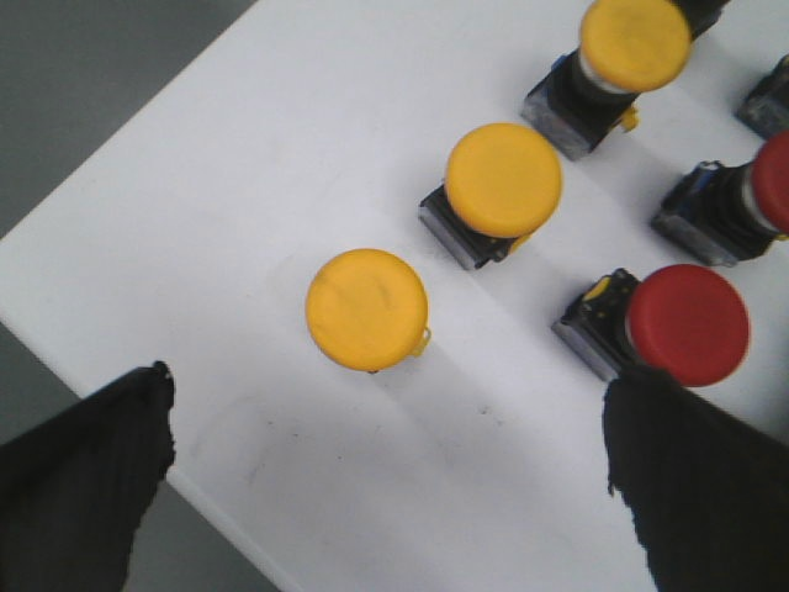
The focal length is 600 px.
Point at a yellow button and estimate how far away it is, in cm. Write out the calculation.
Pixel: (365, 299)
Opposite edges: (306, 310), (427, 310)
Apparent size = 427 - 306 = 121 px
True size: about 3.7 cm
Depth = focal length * true size / apparent size = 600 * 3.7 / 121 = 18.3 cm
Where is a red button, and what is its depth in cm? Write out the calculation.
Pixel: (688, 326)
Opposite edges: (635, 291), (744, 355)
Apparent size = sqrt((744 - 635)^2 + (355 - 291)^2) = 126 px
True size: about 3.8 cm
Depth = focal length * true size / apparent size = 600 * 3.8 / 126 = 18.1 cm
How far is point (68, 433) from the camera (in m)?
0.075
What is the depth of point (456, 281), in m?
0.263
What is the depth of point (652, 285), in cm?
19.3
